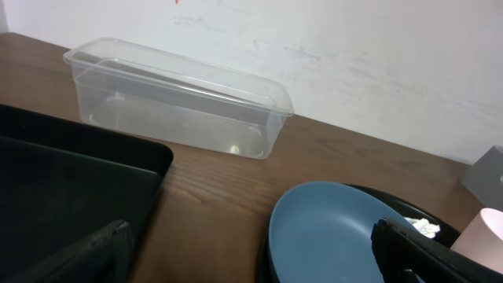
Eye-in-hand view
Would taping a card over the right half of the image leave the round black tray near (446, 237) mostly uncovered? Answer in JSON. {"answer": "no"}
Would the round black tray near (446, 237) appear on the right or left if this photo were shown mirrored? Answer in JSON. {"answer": "left"}
